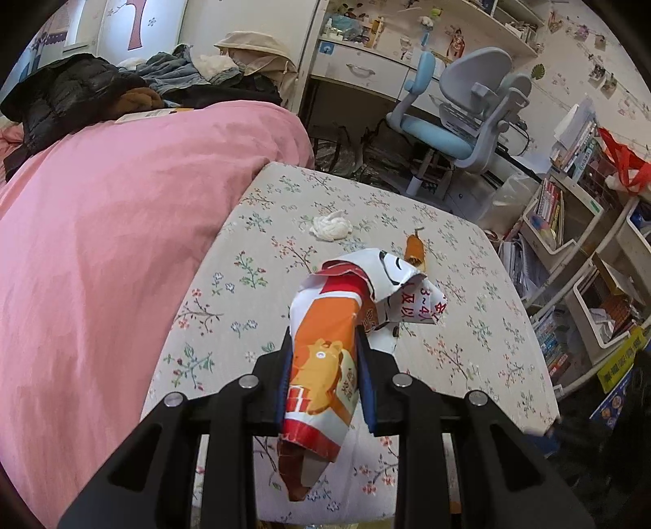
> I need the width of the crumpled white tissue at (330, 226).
About 37 mm
